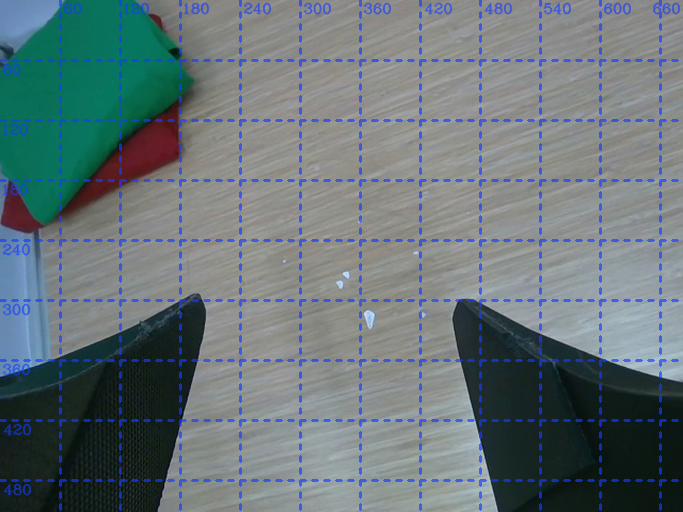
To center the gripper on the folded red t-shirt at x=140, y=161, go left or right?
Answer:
left
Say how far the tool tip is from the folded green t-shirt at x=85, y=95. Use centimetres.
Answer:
42.1 cm
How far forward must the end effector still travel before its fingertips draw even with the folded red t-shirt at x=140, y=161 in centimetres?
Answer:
27.8 cm
